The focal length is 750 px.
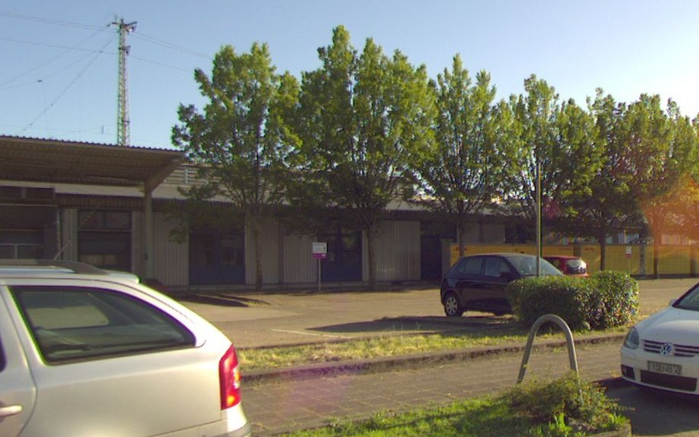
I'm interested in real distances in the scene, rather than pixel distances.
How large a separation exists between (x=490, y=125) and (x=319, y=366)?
24.5m

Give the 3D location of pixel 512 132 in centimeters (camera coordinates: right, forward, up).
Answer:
(719, 3265, 364)

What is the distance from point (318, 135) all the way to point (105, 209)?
863cm

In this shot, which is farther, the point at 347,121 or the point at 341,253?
the point at 341,253

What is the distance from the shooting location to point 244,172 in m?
27.6

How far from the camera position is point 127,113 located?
250 feet

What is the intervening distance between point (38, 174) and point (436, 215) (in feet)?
61.0

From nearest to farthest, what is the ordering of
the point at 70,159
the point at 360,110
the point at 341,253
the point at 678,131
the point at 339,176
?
the point at 70,159 → the point at 360,110 → the point at 339,176 → the point at 341,253 → the point at 678,131

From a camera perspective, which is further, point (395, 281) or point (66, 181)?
point (395, 281)

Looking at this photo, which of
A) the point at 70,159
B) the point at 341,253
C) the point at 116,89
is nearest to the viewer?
the point at 70,159

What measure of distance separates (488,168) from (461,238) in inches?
150

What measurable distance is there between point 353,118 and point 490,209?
9.04 meters

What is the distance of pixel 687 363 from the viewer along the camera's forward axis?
7.13 metres

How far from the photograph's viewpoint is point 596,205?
3873cm

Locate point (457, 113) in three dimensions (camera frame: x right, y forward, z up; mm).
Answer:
(4943, 33957, 4568)

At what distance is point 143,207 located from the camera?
30.9 metres

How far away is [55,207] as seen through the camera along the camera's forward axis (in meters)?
29.1

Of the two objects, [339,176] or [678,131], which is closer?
[339,176]

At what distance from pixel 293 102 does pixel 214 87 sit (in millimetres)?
3213

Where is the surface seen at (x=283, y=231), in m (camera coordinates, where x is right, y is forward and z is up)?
(-2.69, 32.07, -0.51)

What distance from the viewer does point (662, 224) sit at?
41708 millimetres

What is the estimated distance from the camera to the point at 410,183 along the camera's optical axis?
1420 inches

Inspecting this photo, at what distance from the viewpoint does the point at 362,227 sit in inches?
1243
